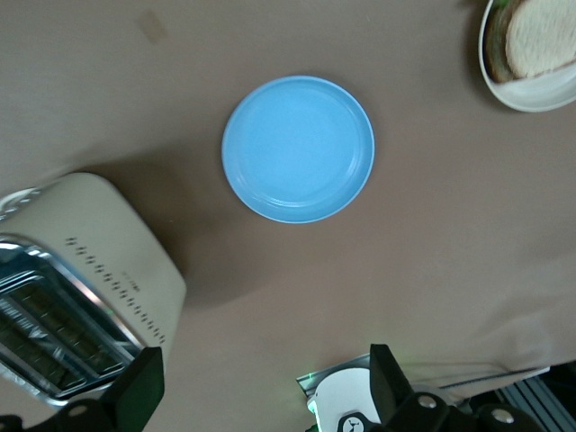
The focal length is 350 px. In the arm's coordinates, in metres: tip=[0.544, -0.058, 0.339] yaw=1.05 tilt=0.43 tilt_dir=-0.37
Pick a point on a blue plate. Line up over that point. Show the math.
Blue plate: at (299, 141)
Going straight down, the gripper lands at: (263, 141)
Offset right in the image ≈ 0.048 m
Offset up in the image ≈ -0.003 m
Image right, in the arm's axes = (cos(yaw), sin(yaw)) = (cos(1.05), sin(1.05)) = (0.498, 0.867)
Image up, in the arm's axes = (-sin(yaw), cos(yaw)) = (-0.867, 0.498)
Move = offset right * image right + offset up * image up = 0.048 * (0.498, 0.867) + (-0.003) * (-0.867, 0.498) = (0.027, 0.040) m
Goal = tip + move = (0.544, -0.058) + (0.027, 0.040) = (0.571, -0.018) m
Distance to move = sqrt(0.027^2 + 0.040^2) = 0.048 m
Lined up to begin with (within 0.02 m)? 0.048 >= 0.02, so no
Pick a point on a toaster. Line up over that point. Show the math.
Toaster: at (93, 290)
Going straight down, the gripper lands at: (263, 141)
Offset right in the image ≈ -0.180 m
Offset up in the image ≈ -0.096 m
Image right, in the arm's axes = (cos(yaw), sin(yaw)) = (cos(1.05), sin(1.05)) = (0.498, 0.867)
Image up, in the arm's axes = (-sin(yaw), cos(yaw)) = (-0.867, 0.498)
Move = offset right * image right + offset up * image up = -0.180 * (0.498, 0.867) + (-0.096) * (-0.867, 0.498) = (-0.006, -0.204) m
Goal = tip + move = (0.544, -0.058) + (-0.006, -0.204) = (0.538, -0.262) m
Distance to move = sqrt((-0.006)^2 + (-0.204)^2) = 0.204 m
Lined up to begin with (within 0.02 m)? 0.204 >= 0.02, so no
